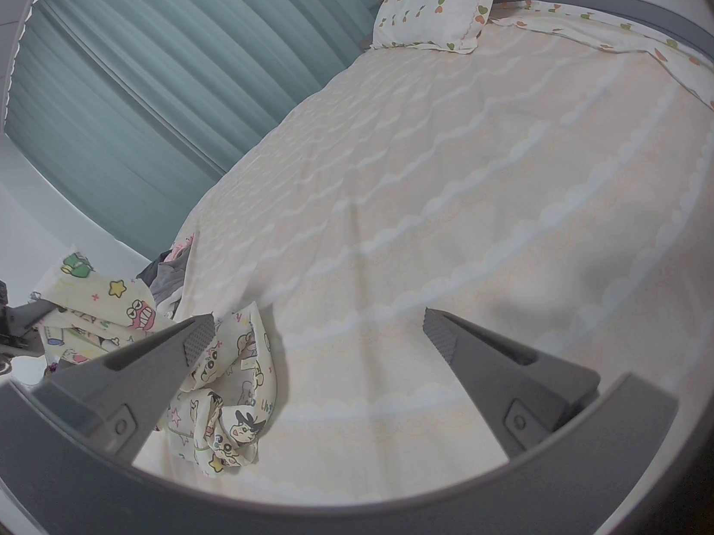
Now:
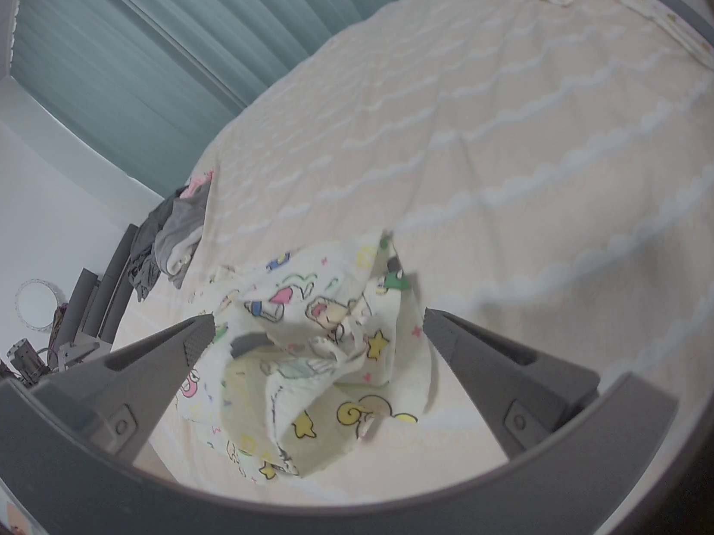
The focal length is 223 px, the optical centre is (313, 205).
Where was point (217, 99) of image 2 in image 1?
[199, 168]
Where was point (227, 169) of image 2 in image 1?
[205, 235]
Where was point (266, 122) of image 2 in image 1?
[238, 191]
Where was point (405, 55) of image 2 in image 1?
[336, 129]
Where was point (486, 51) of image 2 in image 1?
[390, 120]
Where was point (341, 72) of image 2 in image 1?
[294, 146]
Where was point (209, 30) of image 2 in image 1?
[189, 105]
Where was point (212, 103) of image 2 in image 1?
[194, 171]
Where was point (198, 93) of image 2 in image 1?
[181, 162]
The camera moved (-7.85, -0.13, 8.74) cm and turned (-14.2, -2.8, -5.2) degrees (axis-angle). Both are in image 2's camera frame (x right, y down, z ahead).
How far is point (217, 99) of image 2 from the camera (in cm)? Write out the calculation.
Match in image 1: (199, 168)
Lens distortion: too large to triangulate
Depth by eye ≈ 144.3 cm
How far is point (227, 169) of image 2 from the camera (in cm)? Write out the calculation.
Match in image 1: (205, 235)
Lens distortion: too large to triangulate
Depth by eye ≈ 71.6 cm
